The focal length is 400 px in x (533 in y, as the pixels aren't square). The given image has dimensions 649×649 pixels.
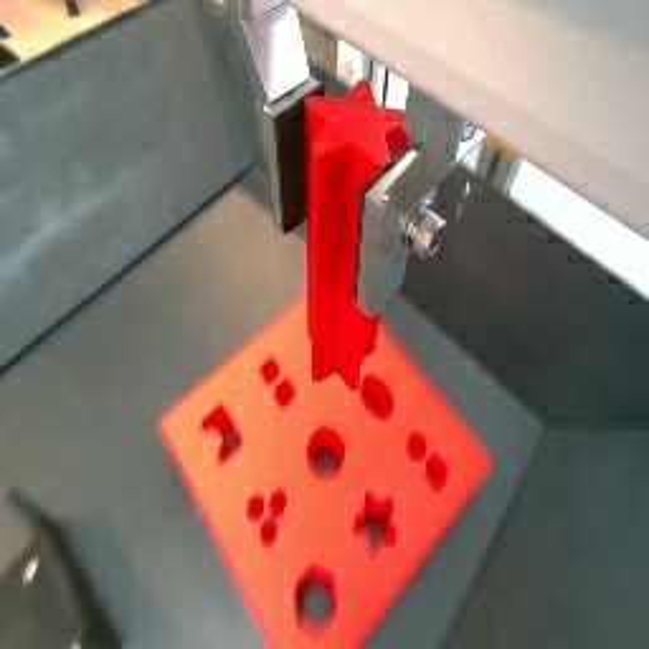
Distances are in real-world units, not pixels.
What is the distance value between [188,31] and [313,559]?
1.775ft

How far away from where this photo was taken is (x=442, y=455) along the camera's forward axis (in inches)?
14.91

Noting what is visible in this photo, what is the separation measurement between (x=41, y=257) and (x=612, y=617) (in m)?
0.626

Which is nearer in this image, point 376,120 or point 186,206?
point 376,120

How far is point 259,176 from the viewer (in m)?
0.616

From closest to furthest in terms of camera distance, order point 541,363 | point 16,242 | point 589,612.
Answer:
1. point 589,612
2. point 541,363
3. point 16,242

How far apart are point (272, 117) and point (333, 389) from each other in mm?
298

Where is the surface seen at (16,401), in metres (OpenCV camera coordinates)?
(-0.343, 0.067, 0.447)

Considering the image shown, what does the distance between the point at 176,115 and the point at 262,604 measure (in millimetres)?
484

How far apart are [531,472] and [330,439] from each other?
0.712ft

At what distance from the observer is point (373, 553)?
340 mm

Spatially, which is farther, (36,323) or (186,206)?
(186,206)

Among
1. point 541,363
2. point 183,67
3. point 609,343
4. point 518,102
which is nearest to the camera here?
point 518,102

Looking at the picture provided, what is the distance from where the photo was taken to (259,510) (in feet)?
1.194

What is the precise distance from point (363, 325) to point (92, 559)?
0.361 m

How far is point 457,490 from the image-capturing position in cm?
36.4

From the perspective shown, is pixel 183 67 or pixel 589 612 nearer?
pixel 589 612

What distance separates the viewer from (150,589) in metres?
0.368

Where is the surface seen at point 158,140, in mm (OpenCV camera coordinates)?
(-221, -192, 547)

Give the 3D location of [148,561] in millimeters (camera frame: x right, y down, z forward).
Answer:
(-163, 172, 379)

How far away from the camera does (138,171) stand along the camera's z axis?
21.03 inches

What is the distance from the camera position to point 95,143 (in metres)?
0.505

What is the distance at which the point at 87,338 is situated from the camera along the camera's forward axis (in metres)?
0.484
